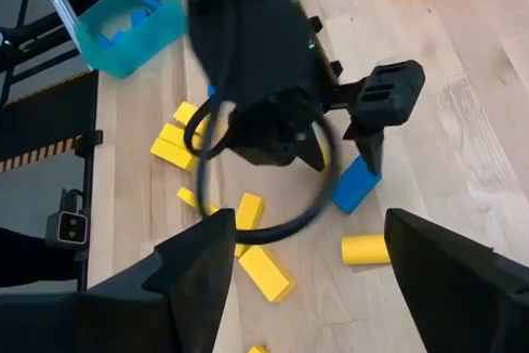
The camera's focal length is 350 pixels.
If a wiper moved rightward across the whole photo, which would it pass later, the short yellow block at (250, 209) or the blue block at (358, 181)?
the blue block
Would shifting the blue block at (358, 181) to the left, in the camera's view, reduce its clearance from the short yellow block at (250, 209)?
yes
